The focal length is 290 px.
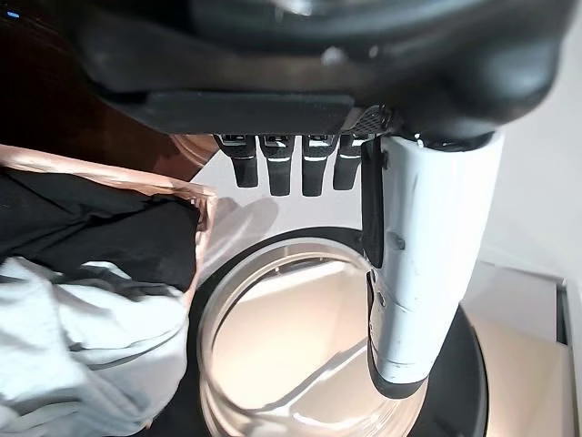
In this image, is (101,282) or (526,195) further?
(526,195)

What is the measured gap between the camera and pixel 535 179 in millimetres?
1076

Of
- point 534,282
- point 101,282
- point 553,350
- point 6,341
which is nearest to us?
point 6,341

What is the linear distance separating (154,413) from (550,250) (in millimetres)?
1379

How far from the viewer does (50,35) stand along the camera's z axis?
0.720 feet

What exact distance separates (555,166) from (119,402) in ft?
4.440

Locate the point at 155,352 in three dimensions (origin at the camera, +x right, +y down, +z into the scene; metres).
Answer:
(-0.116, 0.113, 0.239)

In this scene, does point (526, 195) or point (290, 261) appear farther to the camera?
point (526, 195)

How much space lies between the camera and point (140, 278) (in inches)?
9.69

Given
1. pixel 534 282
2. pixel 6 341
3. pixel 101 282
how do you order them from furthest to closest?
1. pixel 534 282
2. pixel 101 282
3. pixel 6 341

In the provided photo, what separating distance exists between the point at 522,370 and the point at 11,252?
86.7 cm

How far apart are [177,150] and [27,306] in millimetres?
210

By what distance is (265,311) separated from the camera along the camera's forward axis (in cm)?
49.7

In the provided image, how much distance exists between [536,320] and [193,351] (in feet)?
3.069

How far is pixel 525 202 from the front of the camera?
1123mm

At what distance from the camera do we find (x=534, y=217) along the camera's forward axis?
111.1 cm

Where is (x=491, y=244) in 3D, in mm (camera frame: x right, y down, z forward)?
(851, 130, 1272)

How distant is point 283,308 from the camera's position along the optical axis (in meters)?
0.499

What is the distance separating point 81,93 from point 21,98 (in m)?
0.044

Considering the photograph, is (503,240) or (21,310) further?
(503,240)

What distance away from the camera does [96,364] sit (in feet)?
0.678

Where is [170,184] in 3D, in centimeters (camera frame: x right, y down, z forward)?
(-10.8, -2.6, 24.8)

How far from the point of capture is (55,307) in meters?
0.187
